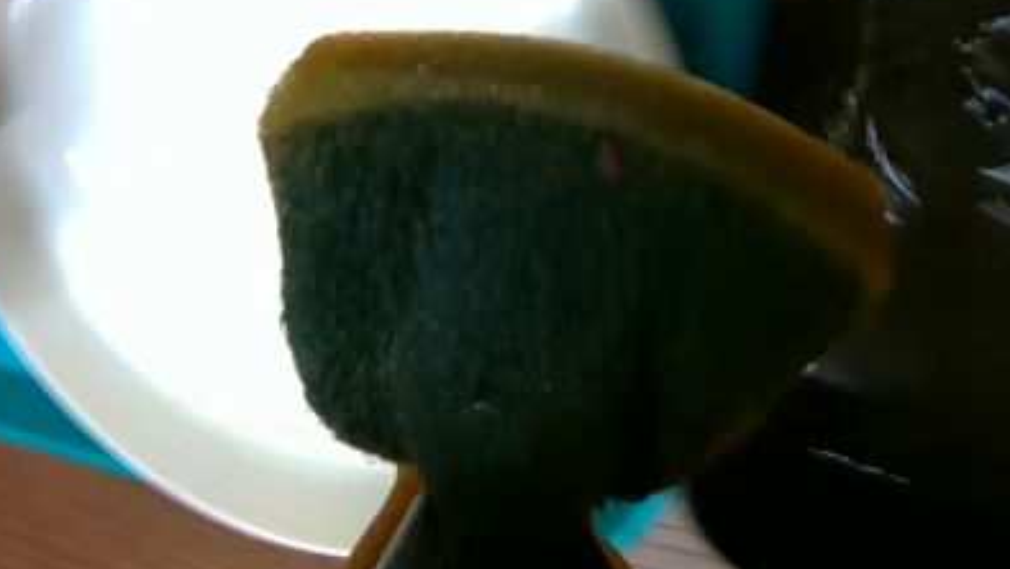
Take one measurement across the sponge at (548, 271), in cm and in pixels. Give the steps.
Physical size ≈ 5.4 cm
Opposite edges: (283, 262), (888, 283)
Size in pixels = √((888 - 283)² + (283 - 262)²) = 605 px
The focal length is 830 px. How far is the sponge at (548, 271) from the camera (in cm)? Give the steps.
Distance = focal length · physical size / size in pixels = 830 · 5.4 / 605 = 7.4 cm
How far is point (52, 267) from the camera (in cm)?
22.2
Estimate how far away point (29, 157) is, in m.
0.215
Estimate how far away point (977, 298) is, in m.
0.158
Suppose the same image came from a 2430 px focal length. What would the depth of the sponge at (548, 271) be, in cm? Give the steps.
Distance = focal length · physical size / size in pixels = 2430 · 5.4 / 605 = 21.7 cm
